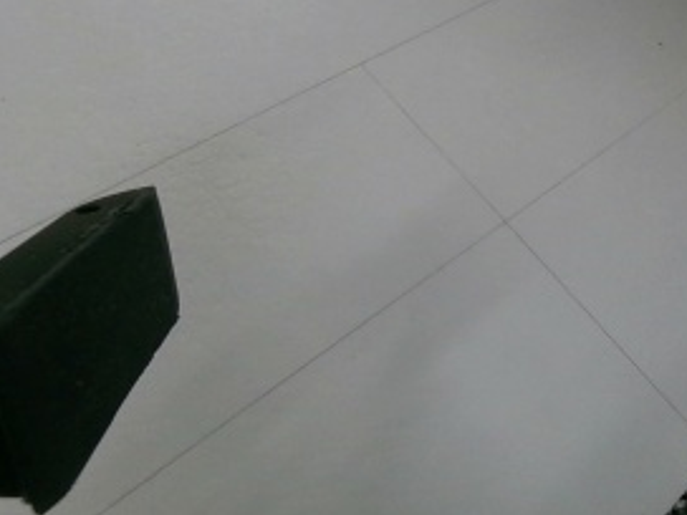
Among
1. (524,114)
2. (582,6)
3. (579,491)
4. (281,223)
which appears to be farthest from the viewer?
(582,6)

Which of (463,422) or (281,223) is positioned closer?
(463,422)

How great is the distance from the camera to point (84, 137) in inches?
8.39

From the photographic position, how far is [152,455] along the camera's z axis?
0.17 m

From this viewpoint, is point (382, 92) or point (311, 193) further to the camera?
point (382, 92)

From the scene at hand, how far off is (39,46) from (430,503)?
0.22 meters

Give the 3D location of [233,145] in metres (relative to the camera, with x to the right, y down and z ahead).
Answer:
(-0.041, -0.043, 0.214)

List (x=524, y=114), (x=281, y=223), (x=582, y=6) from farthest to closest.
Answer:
1. (x=582, y=6)
2. (x=524, y=114)
3. (x=281, y=223)

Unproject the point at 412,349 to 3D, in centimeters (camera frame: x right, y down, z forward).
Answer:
(2.4, 3.1, 18.4)

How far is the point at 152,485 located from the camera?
0.541 ft

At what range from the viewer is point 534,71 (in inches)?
9.32

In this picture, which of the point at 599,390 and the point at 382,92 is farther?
the point at 382,92

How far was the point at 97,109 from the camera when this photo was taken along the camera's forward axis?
0.717 feet

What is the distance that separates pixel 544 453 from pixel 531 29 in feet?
0.62

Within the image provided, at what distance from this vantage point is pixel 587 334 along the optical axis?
18.8cm

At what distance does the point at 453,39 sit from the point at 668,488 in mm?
198

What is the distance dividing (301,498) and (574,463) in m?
0.09

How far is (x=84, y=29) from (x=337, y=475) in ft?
0.66

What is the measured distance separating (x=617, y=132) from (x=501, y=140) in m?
0.05

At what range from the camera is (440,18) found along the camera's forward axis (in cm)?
24.7

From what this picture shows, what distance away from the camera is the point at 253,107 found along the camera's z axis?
0.729ft

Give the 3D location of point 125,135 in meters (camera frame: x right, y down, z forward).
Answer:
(-0.080, -0.046, 0.214)

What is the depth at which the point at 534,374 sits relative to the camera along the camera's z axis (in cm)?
18.1
